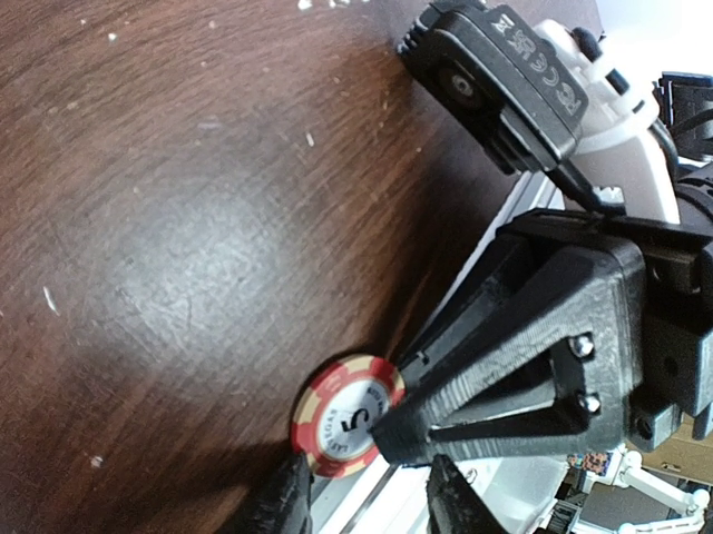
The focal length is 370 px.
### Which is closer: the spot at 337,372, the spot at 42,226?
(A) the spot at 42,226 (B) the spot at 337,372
A

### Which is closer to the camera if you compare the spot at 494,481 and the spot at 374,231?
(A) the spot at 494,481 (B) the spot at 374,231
B

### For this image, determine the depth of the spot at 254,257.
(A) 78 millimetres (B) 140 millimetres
A

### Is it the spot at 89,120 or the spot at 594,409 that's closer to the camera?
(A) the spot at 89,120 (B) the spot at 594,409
A

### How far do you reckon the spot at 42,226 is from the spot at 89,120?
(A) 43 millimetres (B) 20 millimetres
B

